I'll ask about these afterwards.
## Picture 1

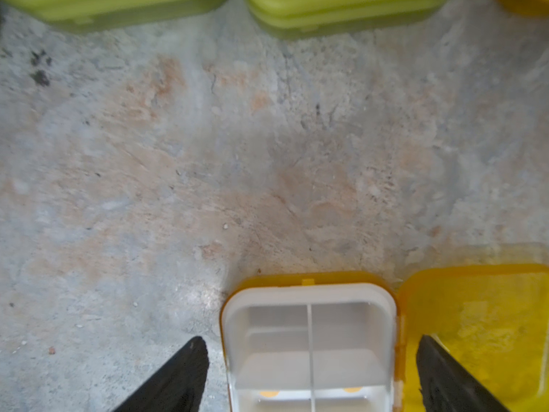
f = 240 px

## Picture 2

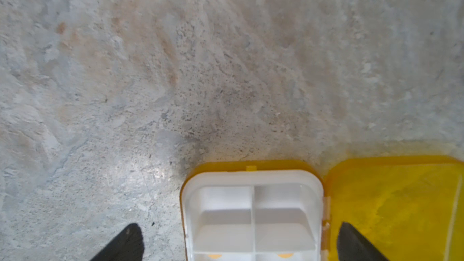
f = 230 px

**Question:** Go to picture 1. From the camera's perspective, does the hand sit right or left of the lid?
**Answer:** Left

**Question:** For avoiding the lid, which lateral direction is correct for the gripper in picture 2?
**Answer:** Left

